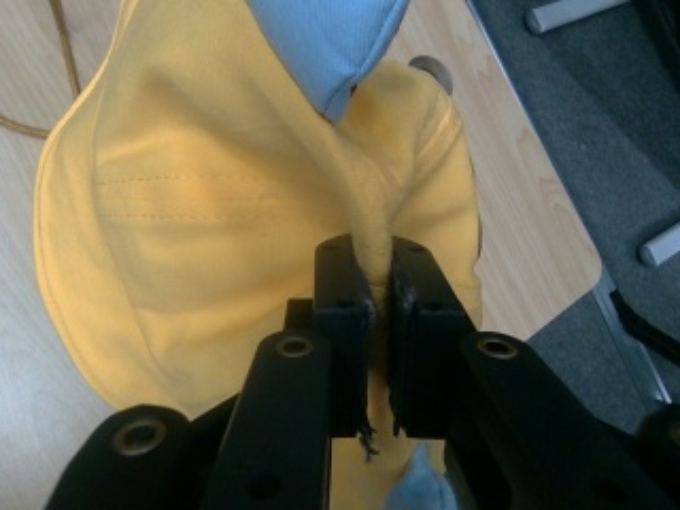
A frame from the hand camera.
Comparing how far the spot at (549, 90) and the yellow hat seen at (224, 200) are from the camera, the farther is the spot at (549, 90).
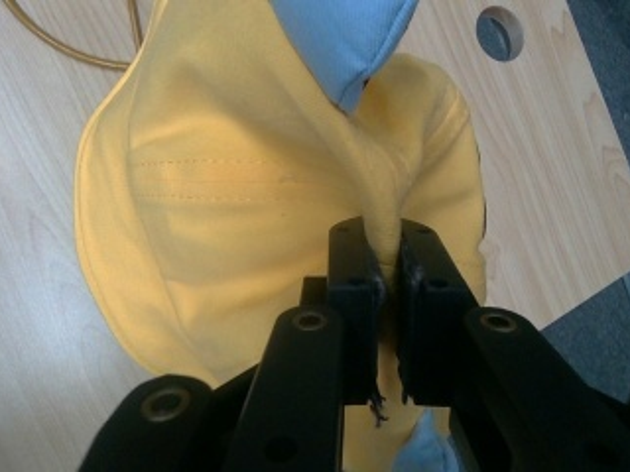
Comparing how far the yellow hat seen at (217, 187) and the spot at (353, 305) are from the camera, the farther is the yellow hat seen at (217, 187).
